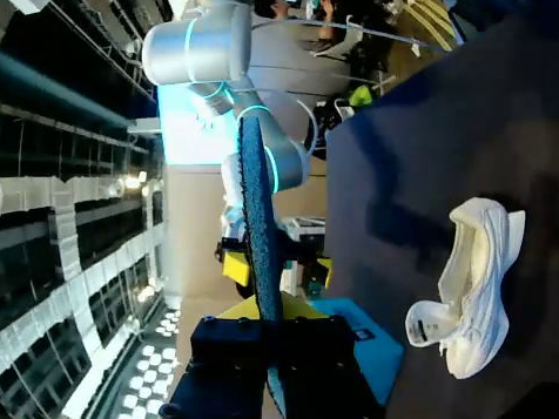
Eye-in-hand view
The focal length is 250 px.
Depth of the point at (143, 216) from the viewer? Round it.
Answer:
approximately 6.4 metres
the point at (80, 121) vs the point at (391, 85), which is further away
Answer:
the point at (80, 121)
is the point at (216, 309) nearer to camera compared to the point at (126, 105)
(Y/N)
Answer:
Y
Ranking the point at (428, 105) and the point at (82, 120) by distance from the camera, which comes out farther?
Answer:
the point at (82, 120)
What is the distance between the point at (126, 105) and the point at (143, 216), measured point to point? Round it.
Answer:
approximately 3.1 metres
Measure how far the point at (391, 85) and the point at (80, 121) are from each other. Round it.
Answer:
approximately 5.4 metres
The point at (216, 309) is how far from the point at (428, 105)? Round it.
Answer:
approximately 2.7 metres
